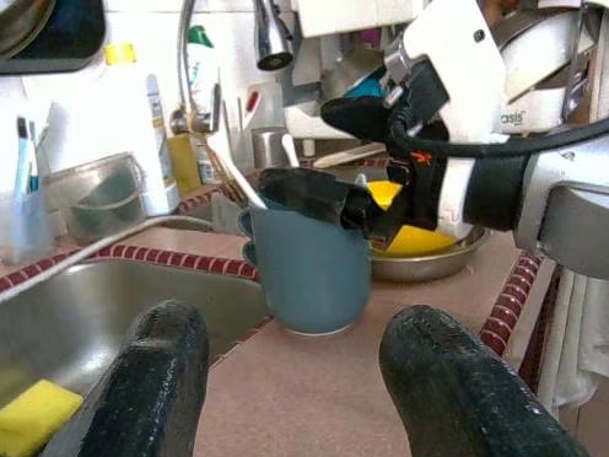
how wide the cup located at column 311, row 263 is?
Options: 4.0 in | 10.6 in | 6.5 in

4.0 in

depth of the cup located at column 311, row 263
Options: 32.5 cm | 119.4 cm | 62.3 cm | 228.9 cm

32.5 cm

